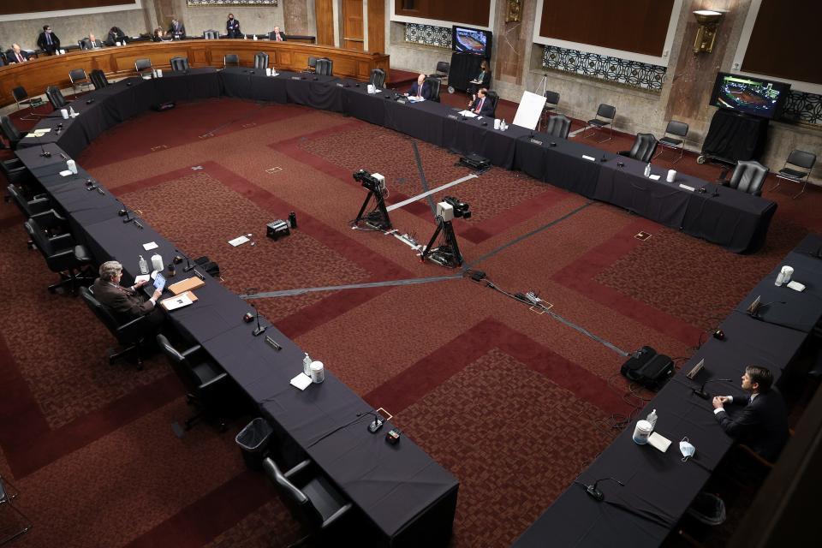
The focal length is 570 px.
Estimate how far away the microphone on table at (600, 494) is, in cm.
450.8
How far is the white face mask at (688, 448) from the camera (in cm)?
489.8
